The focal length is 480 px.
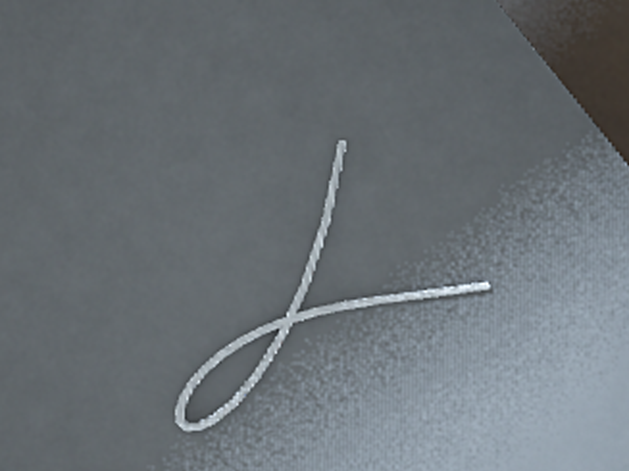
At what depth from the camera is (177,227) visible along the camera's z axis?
362 mm

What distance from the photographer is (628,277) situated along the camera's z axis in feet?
1.169

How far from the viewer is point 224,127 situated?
1.237 feet

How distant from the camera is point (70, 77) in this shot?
38.4 cm

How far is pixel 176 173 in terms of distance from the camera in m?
0.370

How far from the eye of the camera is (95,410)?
0.337 meters

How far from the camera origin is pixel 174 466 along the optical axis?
1.081 feet

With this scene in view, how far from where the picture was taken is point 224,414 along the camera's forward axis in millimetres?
331
